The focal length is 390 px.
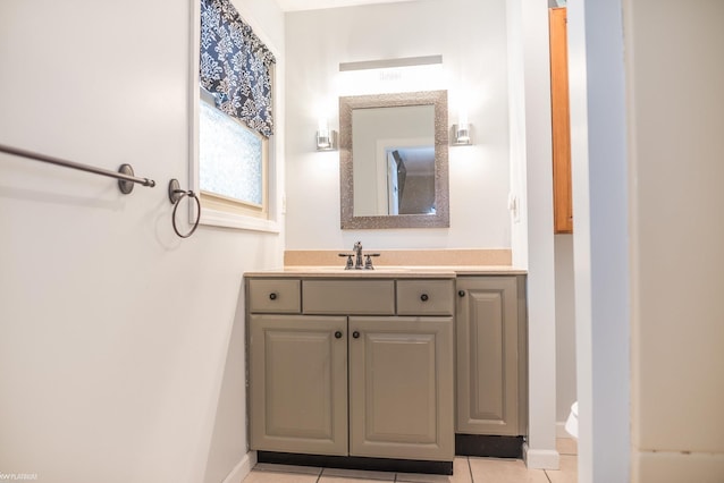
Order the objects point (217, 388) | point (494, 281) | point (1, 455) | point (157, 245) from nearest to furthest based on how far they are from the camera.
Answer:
point (1, 455)
point (157, 245)
point (217, 388)
point (494, 281)

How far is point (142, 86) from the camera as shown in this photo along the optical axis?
1.14 meters

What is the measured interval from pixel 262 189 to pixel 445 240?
1114 millimetres

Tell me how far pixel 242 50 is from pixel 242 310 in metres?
1.23

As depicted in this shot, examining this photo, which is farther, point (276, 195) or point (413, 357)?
point (276, 195)

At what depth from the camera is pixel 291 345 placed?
1.75 m

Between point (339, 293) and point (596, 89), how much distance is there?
1323mm

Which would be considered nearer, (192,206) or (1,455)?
(1,455)

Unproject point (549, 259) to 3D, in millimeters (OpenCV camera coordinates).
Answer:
(882, 83, 1815)

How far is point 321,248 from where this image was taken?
2424 millimetres

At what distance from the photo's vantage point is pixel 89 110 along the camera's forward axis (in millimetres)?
944

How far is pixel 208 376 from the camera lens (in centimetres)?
149

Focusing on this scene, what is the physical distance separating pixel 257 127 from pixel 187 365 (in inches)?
47.7

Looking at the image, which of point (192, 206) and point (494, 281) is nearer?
point (192, 206)

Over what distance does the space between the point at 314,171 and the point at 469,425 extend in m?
1.67

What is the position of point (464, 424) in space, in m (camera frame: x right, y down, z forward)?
(0.50, 0.89, 1.87)

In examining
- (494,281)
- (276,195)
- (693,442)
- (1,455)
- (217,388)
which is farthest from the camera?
(276,195)

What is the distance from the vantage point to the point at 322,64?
2432 mm

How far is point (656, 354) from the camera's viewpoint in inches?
21.9

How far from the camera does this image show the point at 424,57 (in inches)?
91.1

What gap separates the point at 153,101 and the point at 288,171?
1.28 m

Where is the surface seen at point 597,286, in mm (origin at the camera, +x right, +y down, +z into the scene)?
(356, 68, 584)

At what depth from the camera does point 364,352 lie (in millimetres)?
1705
